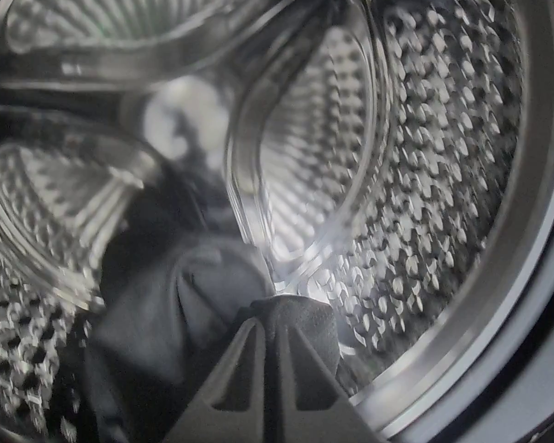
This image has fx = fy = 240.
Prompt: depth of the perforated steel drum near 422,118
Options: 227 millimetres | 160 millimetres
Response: 227 millimetres

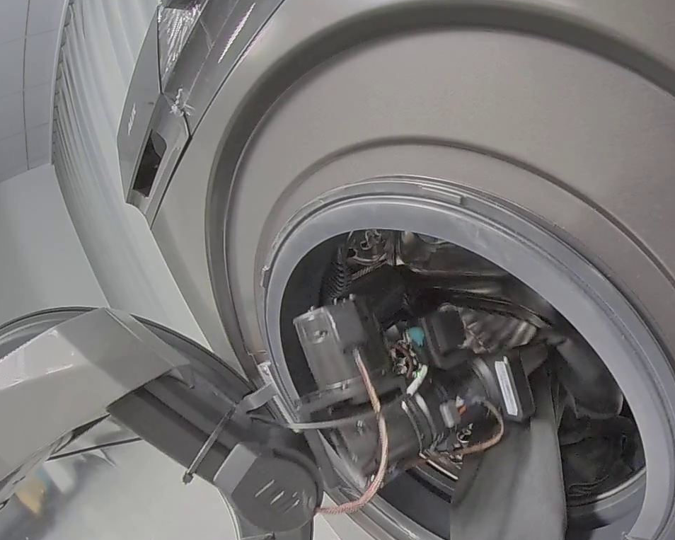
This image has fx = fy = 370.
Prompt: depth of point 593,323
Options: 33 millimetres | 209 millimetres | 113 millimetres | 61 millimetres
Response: 113 millimetres

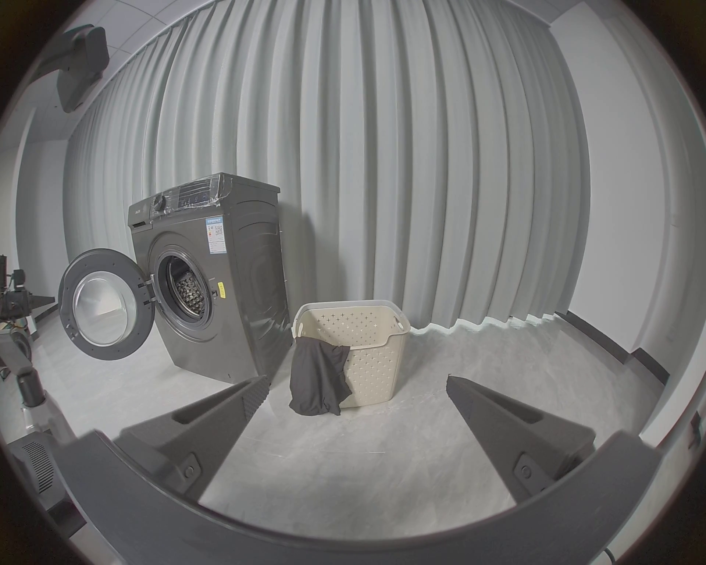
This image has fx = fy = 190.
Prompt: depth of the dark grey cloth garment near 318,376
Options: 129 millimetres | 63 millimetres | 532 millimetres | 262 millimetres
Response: 532 millimetres

